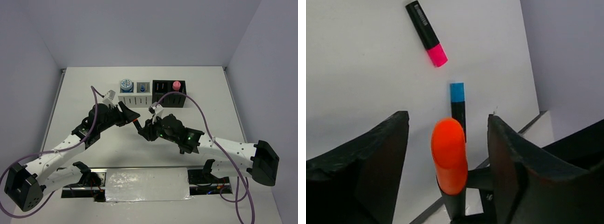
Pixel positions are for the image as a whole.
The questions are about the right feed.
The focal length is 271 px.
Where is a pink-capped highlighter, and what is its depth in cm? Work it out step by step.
Position in the image: (426, 34)
Opposite edges: (411, 3), (442, 65)
Size in pixels = √((442 - 411)² + (65 - 3)²) = 69 px
Actual size ≈ 10.4 cm
Distance from the camera = focal length × actual size / size in pixels = 271 × 10.4 / 69 = 40.8 cm
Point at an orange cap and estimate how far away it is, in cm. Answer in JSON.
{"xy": [449, 154], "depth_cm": 12.7}
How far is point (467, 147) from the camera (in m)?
0.486
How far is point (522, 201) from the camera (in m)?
0.066
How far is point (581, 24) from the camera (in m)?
0.675
